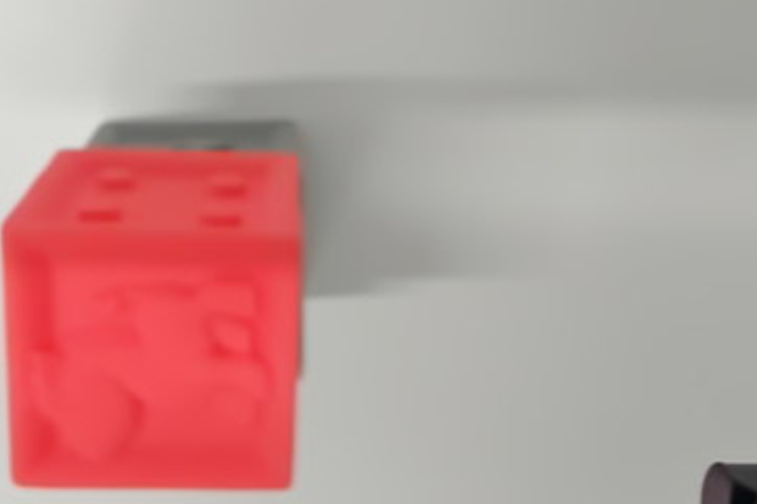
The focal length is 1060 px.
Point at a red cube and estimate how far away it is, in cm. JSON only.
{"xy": [151, 260], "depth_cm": 19.5}
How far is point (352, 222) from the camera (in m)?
0.301
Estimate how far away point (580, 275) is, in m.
0.305
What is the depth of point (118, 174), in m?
0.229
